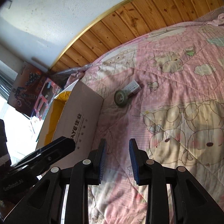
Query: Check whether the distance from the camera to the pink cartoon quilt located at [186, 86] is below 10 cm.
Result: no
Query: Depth comparison between the point at [157, 47] and the cardboard box located at [76, 121]: which is farther?
Result: The point at [157, 47] is deeper.
Query: Find the real distance, not the image one, between the small white packet located at [133, 88] and the grey round roll located at [122, 98].
Result: They're about 4.5 cm apart.
Query: Given the point at [100, 23] and the grey round roll located at [122, 98], return the one farther from the camera.
Result: The point at [100, 23] is further away.
Query: What depth would a depth sensor at the camera report for the point at [124, 83]?
Result: About 35.1 cm from the camera.
Query: What is the Euclidean distance between the cardboard box located at [76, 121] and the pink cartoon quilt located at [186, 86]?
Result: About 29.8 cm apart.
